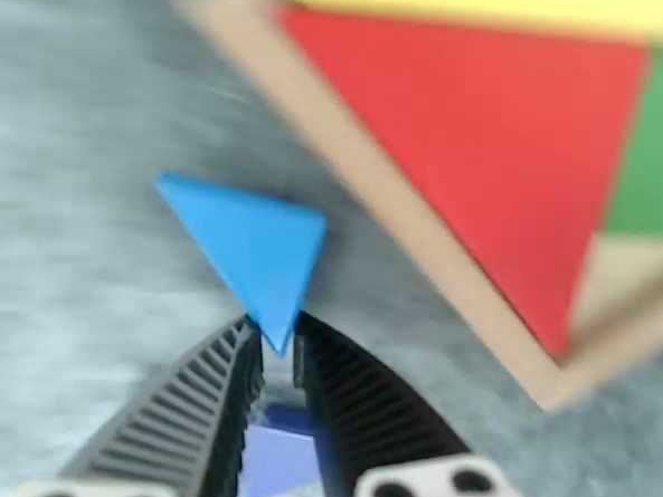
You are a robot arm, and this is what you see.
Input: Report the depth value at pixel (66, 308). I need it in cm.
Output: 12.2
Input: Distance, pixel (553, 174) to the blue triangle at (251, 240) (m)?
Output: 0.061
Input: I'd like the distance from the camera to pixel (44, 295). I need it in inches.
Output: 4.7
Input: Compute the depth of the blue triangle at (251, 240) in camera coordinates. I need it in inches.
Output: 4.0
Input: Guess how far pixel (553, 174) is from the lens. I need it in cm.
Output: 10.1
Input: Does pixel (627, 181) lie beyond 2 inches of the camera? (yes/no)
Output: yes
